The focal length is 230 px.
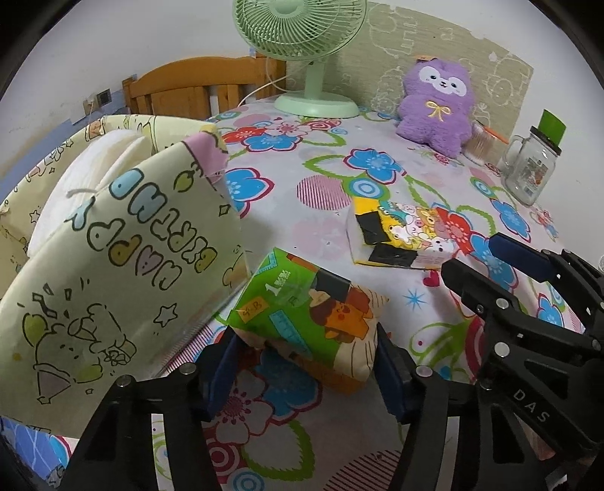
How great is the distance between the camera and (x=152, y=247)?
6.7cm

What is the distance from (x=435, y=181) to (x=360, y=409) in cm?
27.0

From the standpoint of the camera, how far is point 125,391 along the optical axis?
5.4 cm

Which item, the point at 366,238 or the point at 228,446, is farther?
the point at 366,238

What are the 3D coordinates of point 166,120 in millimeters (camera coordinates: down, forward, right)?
(-68, 81, -66)

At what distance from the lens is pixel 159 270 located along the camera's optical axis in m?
0.073

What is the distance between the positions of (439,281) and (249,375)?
0.145 metres

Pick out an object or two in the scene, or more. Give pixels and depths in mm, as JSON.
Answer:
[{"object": "green tissue pack", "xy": [307, 315], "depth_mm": 99}]

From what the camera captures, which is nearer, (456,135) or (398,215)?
(398,215)

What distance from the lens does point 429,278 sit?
15.6cm

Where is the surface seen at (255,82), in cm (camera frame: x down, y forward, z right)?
(-48.3, 47.0, -13.1)

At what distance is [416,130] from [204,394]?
42.0 cm

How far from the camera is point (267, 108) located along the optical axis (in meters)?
0.376

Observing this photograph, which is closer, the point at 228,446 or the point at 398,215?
the point at 228,446

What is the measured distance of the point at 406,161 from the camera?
0.272 meters

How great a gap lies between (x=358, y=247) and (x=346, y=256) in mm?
15

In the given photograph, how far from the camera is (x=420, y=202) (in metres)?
0.213

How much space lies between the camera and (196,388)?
6.8 centimetres
